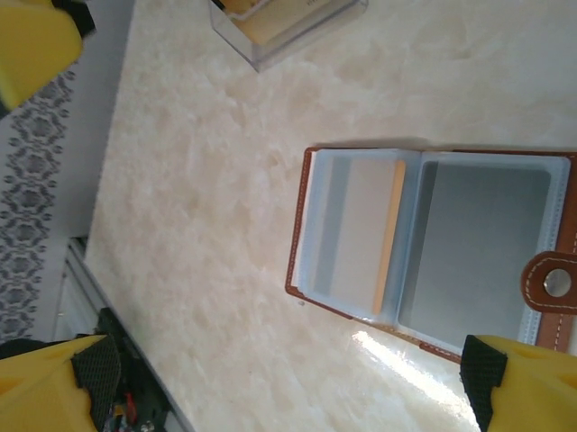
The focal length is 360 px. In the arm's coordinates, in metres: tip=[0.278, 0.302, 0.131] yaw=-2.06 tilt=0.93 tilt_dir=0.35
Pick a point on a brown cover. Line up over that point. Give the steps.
Brown cover: pixel (554, 335)
Going straight down, the gripper lands at: (448, 311)
Offset right in the picture ~ 0.040 m
Offset up in the picture ~ -0.007 m
Picture right, in the arm's axes = (cos(yaw), sin(yaw)) = (cos(-2.06), sin(-2.06)) = (-0.470, -0.883)
Picture up, in the arm's axes = (-sin(yaw), cos(yaw)) = (0.883, -0.470)
Move = offset right * picture right + offset up * picture up = 0.040 * (-0.470, -0.883) + (-0.007) * (0.883, -0.470) = (-0.025, -0.032) m
Goal = tip + move = (0.278, 0.302) + (-0.025, -0.032) = (0.253, 0.270) m
Distance to move = sqrt((-0.025)**2 + (-0.032)**2) = 0.041 m
Already lined up (within 0.02 m)? 0.041 >= 0.02, so no
